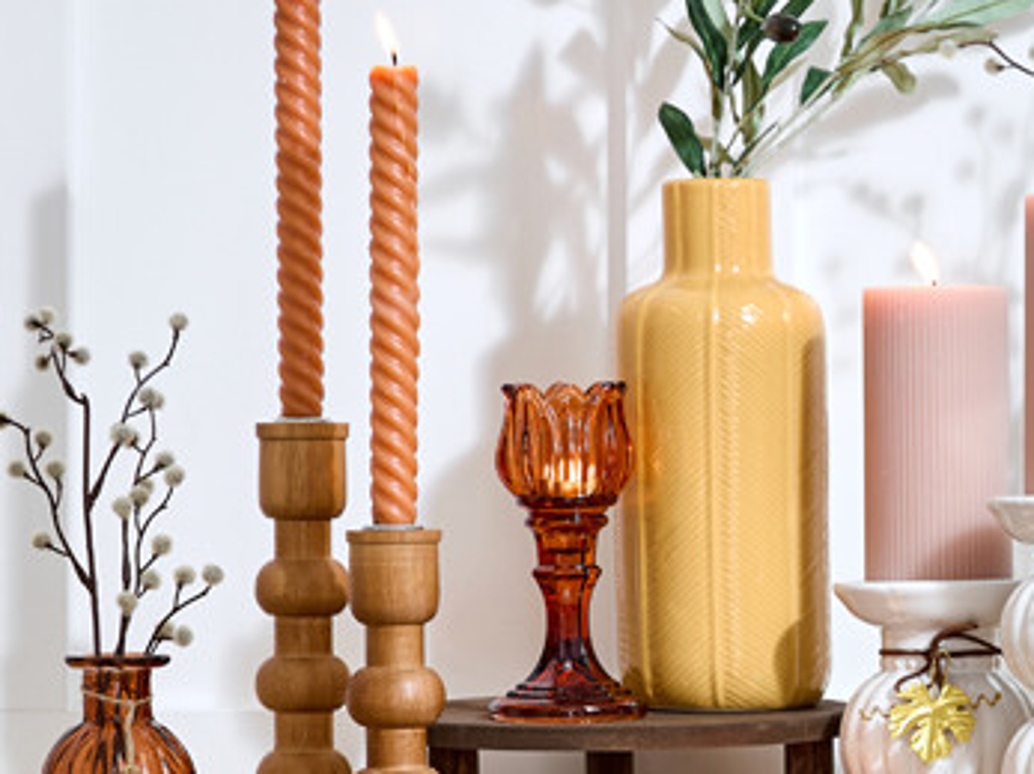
The segment joining the orange twisted taper candle at x=394, y=293 and the spot at x=546, y=352 has a length of 0.25 m.
The range from the camera to the tall wooden candlestick holder at x=299, y=677 is 1.96 m.
From where the picture was taken, the orange twisted taper candle at x=394, y=293 is about 1.93 m away.
Looking through the camera, the spot at x=546, y=352 is about 2.17 m away.
Relative to the camera, the spot at x=552, y=25 sits at a depth of 2.18 m.
The spot at x=719, y=695 appears at a camera distance of 2.00 m.
Straight-line distance, the tall wooden candlestick holder at x=299, y=677 to the spot at x=648, y=13: 0.47 m.
From the lens, the spot at x=648, y=13 is about 2.17 m away.
